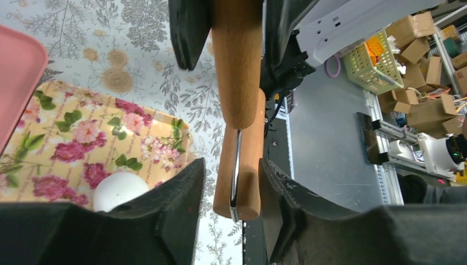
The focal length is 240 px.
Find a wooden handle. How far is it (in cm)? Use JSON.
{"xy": [237, 28], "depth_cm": 9.2}
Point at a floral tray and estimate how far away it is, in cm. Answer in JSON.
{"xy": [86, 135], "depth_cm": 32.6}
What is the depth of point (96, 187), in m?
0.294
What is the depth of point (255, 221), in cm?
42.5
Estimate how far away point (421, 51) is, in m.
2.884
